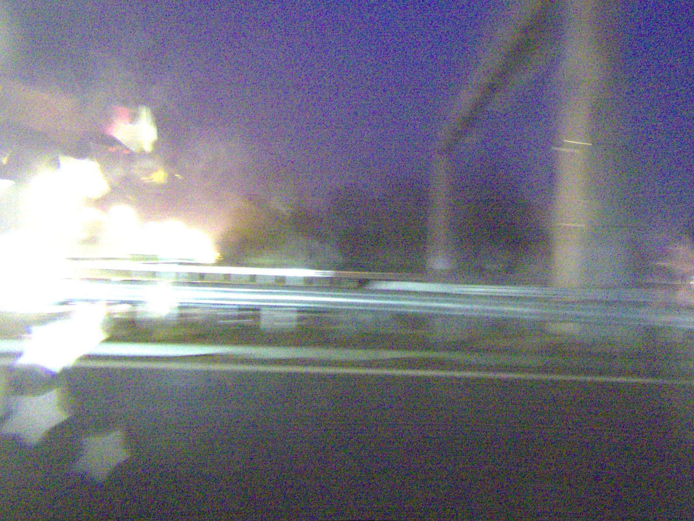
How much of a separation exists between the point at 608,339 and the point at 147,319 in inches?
318

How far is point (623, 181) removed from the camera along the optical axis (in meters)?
6.74

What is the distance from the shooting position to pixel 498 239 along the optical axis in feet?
89.6

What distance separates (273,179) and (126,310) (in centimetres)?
2856

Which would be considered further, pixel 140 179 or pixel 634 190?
pixel 140 179

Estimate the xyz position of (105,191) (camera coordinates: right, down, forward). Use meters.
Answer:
(-13.87, -3.79, 25.19)

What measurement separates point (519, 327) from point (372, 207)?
30.4 m

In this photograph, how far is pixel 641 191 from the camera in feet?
21.1

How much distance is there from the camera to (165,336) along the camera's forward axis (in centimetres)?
627

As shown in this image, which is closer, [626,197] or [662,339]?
[626,197]

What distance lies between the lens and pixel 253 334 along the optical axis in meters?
6.48

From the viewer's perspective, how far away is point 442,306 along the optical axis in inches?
253

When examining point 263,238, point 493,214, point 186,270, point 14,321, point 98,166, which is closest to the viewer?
point 14,321

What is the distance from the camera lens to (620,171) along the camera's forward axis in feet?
21.9

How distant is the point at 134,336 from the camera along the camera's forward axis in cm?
625

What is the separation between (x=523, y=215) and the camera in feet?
101

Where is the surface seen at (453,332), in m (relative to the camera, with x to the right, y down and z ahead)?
(1.68, 1.09, 6.68)

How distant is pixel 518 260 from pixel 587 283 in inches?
924

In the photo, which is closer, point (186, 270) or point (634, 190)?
point (634, 190)

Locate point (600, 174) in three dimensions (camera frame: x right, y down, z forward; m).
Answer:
(4.08, -1.33, 6.70)

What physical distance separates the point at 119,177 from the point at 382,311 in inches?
947

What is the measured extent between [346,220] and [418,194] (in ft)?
81.6

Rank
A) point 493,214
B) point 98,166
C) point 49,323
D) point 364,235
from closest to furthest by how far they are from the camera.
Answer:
1. point 49,323
2. point 98,166
3. point 493,214
4. point 364,235
